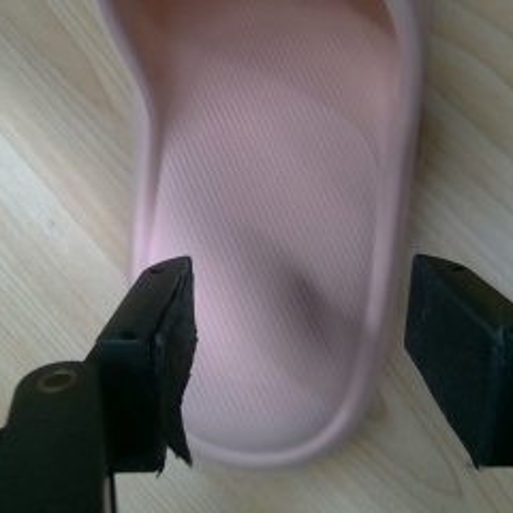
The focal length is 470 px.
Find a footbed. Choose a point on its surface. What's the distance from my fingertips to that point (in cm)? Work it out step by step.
Where the fingertips would meet: at (301, 283), depth ≈ 11.2 cm
Footbed: at (272, 161), depth ≈ 14.4 cm
Forward = object depth − fingertip depth = 14.4 − 11.2 = 3.2 cm
Right of the fingertips ≈ -0.6 cm
Down from the fingertips ≈ -3.6 cm
Distance = √(forward² + right² + down²) = √(3.2² + (-0.6)² + (-3.6)²) = 4.9 cm
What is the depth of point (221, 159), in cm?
14.5
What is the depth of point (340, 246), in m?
0.144
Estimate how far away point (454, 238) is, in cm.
16.9
